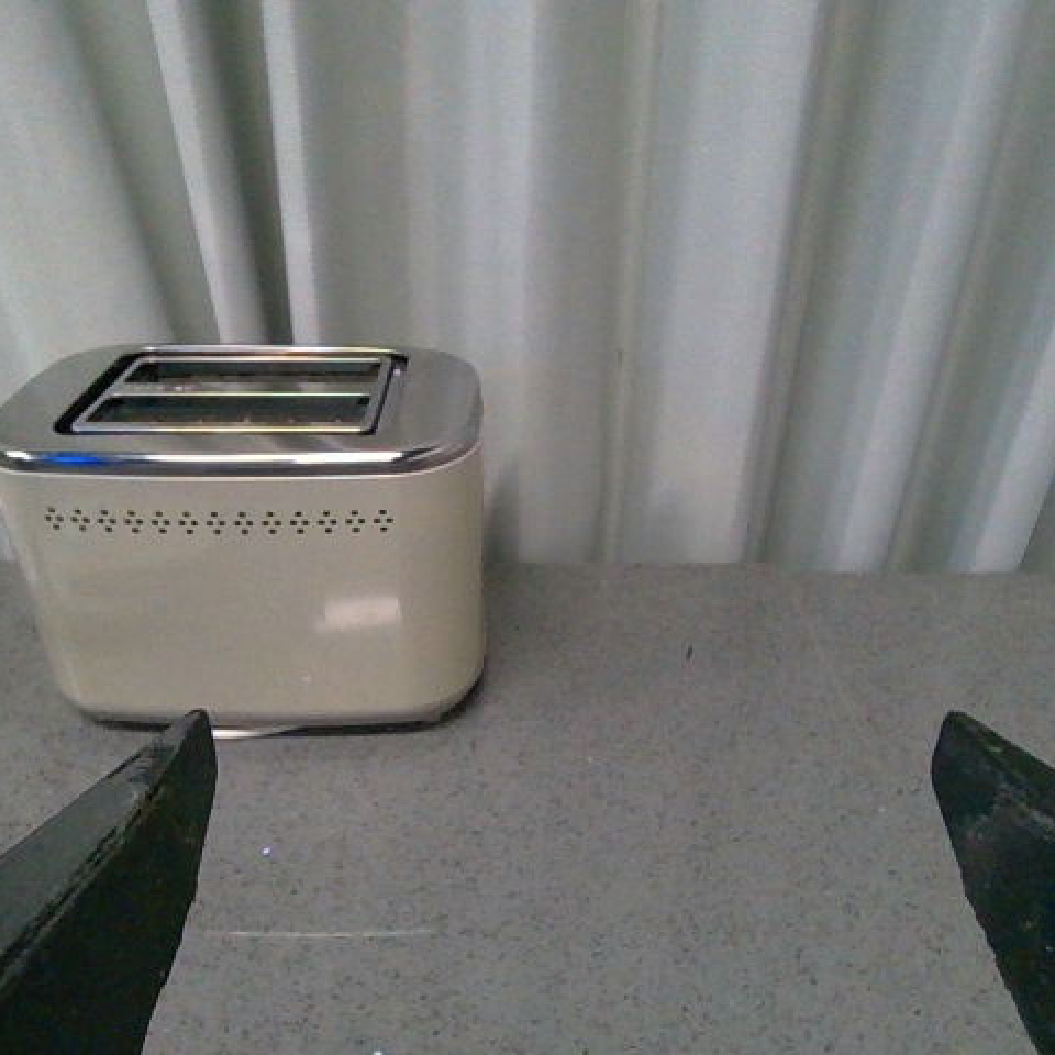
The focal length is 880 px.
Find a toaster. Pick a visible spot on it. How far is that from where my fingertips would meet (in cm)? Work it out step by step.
Where the fingertips would meet: at (553, 734), depth ~ 10.0 cm
Toaster: at (247, 522), depth ~ 41.9 cm
Ahead = object depth - fingertip depth = 41.9 - 10.0 = 31.9 cm
Right of the fingertips ~ -12.2 cm
Down from the fingertips ~ -3.0 cm
Straight-line distance = sqrt(ahead**2 + right**2 + down**2) = sqrt(31.9**2 + (-12.2)**2 + (-3.0)**2) = 34.3 cm
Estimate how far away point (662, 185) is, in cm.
57.0
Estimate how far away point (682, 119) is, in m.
0.541
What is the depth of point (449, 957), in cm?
38.2
